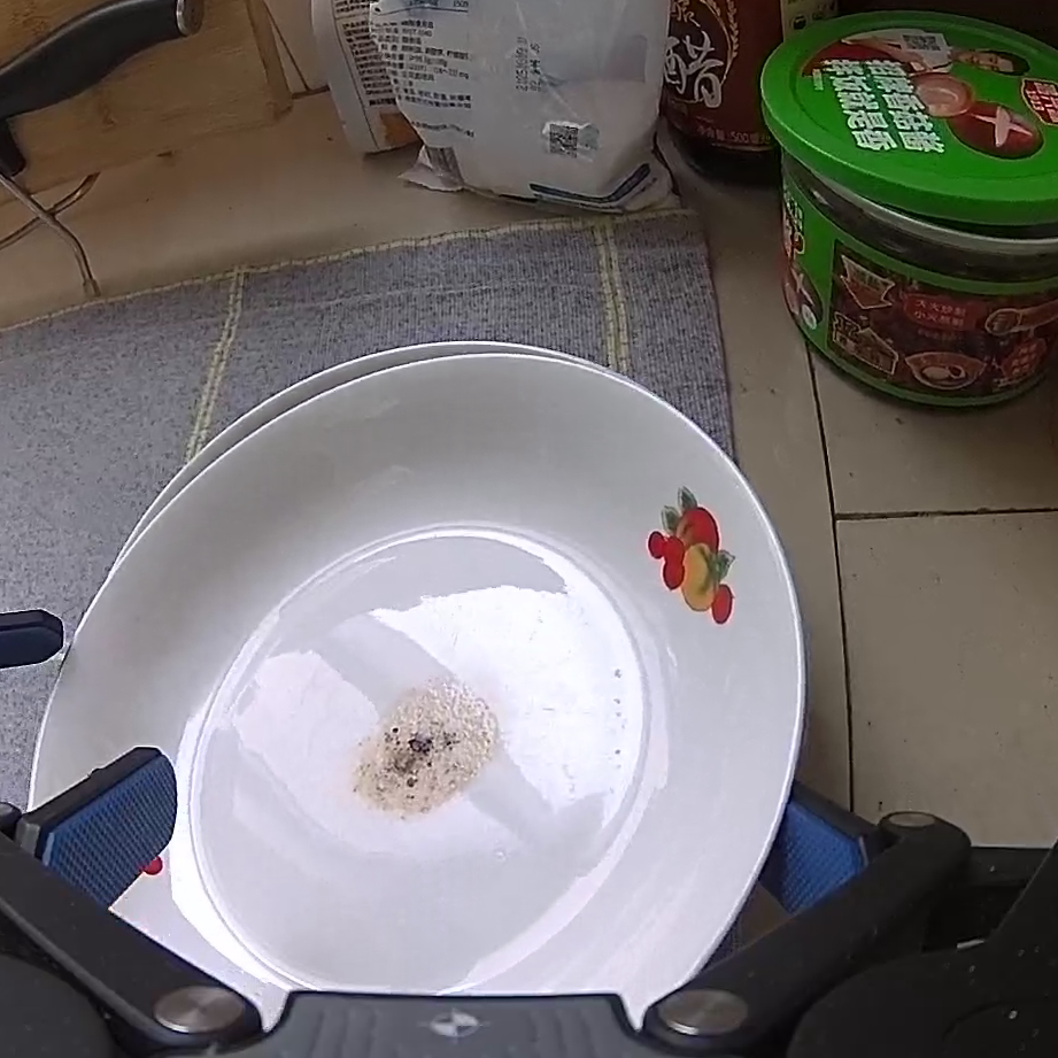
From the viewpoint of this photo, the table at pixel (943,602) is 195 millimeters away.
From the viewpoint of this photo, the grey mat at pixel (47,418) is 322 millimeters away.
From the viewpoint of this photo, the top plate is 181 millimeters away.
From the viewpoint of this photo, the speckled brown residue is 172 millimeters away.
A grasp on the speckled brown residue requires a jaw opening of about 31 millimeters.
